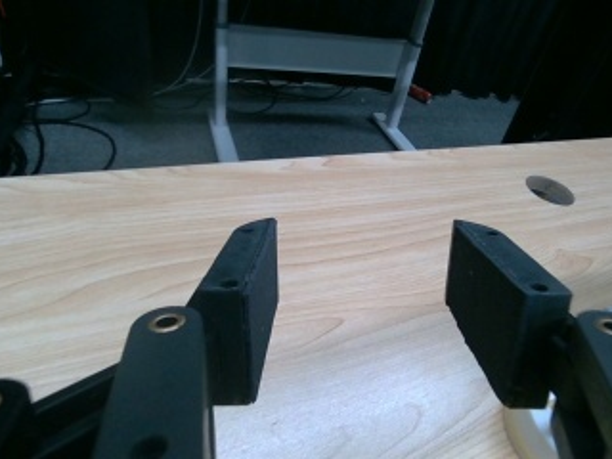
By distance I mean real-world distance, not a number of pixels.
Please determine how far apart the point at (165, 259) and the point at (425, 199) are.
Somewhere around 219 millimetres.
The point at (425, 199) is how far from the camera?
The depth is 360 millimetres.
Hey, which is nearer the camera, the point at (482, 238) or the point at (96, 331)?
The point at (482, 238) is nearer the lens.
What depth does the camera see the point at (108, 264) at?
Somewhere near 258 millimetres.
